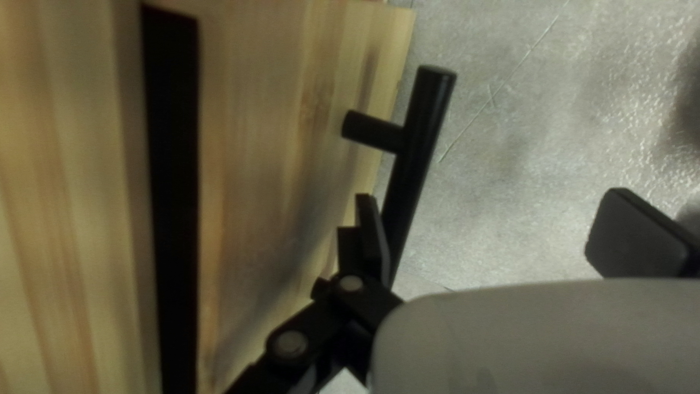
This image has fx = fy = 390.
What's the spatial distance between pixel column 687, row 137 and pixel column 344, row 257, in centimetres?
17 cm
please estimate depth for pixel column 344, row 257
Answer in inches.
5 in
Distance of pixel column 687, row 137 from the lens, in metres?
0.17 m
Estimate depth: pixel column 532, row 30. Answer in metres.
0.18 m
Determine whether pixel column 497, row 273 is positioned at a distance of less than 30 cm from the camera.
Yes
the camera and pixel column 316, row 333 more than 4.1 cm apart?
Yes
